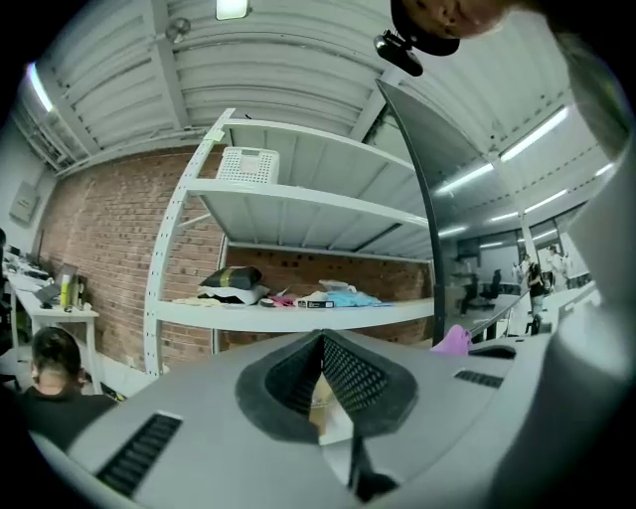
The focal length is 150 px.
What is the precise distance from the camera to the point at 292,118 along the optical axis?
4.273 ft

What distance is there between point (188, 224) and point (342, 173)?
2.997ft

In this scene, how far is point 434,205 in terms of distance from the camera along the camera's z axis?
7.73 inches

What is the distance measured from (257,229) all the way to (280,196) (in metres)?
0.391

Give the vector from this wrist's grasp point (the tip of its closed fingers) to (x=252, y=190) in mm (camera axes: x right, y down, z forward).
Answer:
(-228, -277, 350)

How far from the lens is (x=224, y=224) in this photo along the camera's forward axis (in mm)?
739

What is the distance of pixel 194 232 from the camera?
951 millimetres

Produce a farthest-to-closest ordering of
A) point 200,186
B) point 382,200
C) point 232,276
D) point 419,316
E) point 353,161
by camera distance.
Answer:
1. point 382,200
2. point 353,161
3. point 232,276
4. point 419,316
5. point 200,186

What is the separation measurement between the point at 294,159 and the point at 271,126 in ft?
0.850

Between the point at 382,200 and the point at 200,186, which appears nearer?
the point at 200,186

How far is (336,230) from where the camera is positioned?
83.3 centimetres

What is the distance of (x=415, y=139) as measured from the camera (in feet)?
0.743

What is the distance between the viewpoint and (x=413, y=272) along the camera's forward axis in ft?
4.727

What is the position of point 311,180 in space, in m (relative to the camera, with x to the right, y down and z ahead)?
(-0.045, -0.533, 0.984)

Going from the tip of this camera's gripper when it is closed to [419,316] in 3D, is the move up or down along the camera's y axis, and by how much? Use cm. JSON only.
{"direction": "down", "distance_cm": 18.5}

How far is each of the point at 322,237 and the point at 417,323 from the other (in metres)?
1.404

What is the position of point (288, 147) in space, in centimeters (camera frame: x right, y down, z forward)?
(-16.4, -61.2, 72.6)

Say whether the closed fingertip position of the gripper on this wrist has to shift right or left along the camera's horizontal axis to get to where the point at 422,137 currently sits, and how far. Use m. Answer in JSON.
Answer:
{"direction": "right", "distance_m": 0.222}

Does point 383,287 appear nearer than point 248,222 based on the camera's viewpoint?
No

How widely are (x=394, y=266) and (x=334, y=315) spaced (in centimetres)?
118.2

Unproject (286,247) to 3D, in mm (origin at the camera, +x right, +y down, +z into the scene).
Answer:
(-220, -65, 1038)

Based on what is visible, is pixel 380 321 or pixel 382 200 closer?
pixel 380 321

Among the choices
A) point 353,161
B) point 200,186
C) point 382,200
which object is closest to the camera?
point 200,186

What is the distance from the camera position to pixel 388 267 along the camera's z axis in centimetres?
134.6

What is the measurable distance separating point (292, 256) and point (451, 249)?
99.8 cm

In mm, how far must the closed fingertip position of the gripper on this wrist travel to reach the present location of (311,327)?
322

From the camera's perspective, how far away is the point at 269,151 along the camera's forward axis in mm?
557
